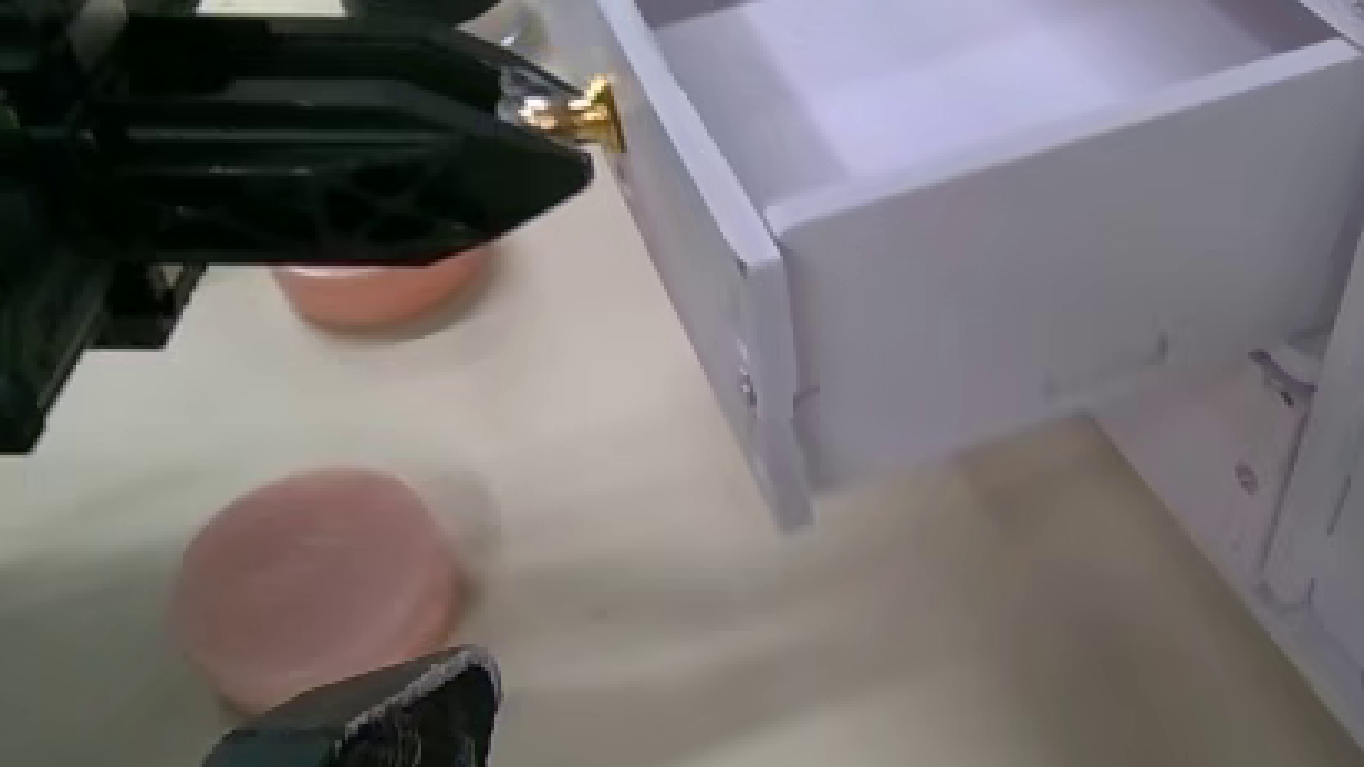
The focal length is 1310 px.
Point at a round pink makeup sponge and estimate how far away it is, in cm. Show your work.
Position in the image: (323, 579)
Opposite edges: (177, 629), (443, 534)
Span in pixels = sqrt((443 - 177)**2 + (629 - 534)**2) = 282 px
Actual span ~ 5.3 cm
Distance = focal length * actual span / span in pixels = 1310 * 5.3 / 282 = 24.6 cm
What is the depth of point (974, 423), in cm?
17.1
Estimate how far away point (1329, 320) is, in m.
0.187
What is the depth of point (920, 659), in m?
0.245
